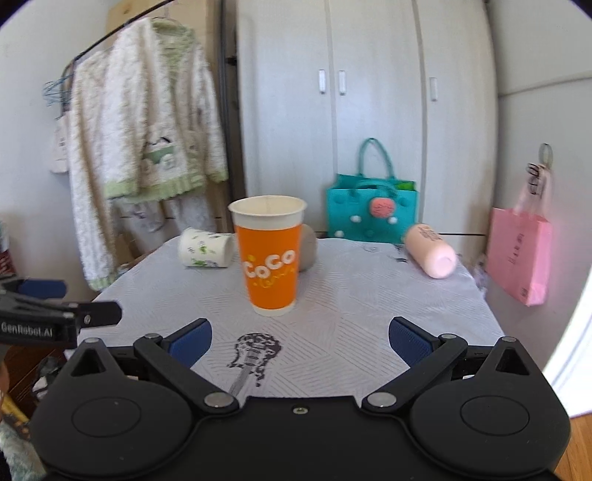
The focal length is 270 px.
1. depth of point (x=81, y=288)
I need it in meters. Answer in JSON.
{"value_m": 1.172}
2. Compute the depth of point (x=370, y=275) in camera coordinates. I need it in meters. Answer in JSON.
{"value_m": 0.413}
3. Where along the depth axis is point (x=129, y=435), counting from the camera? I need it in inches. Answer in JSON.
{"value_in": 1.5}
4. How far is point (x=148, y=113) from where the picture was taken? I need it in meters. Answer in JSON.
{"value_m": 0.628}
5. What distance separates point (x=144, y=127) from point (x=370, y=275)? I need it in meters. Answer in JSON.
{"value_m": 0.699}
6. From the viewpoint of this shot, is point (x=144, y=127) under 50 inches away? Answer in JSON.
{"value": true}
